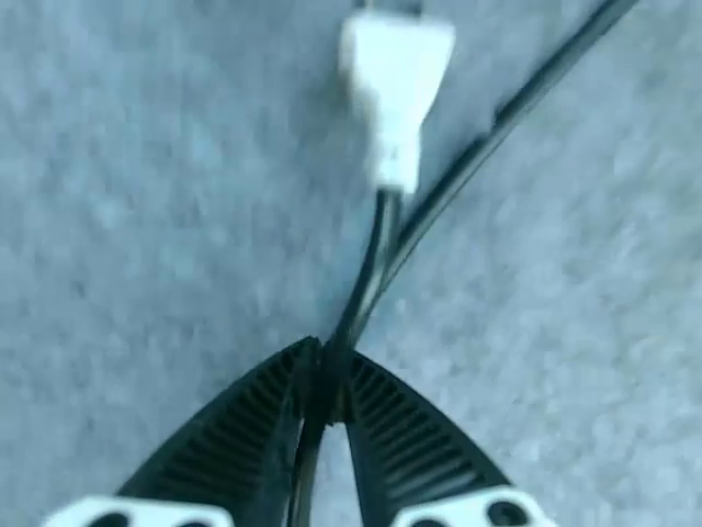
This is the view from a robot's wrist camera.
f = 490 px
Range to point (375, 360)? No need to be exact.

Around 128 millimetres.

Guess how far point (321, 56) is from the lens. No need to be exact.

That's 115 millimetres.

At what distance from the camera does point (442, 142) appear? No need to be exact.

Looks like 121 millimetres.

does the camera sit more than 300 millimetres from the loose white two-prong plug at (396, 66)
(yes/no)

no

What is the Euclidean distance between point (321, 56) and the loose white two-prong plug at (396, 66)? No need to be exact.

Close to 18 millimetres.

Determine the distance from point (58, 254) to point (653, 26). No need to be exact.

My estimate is 154 millimetres.

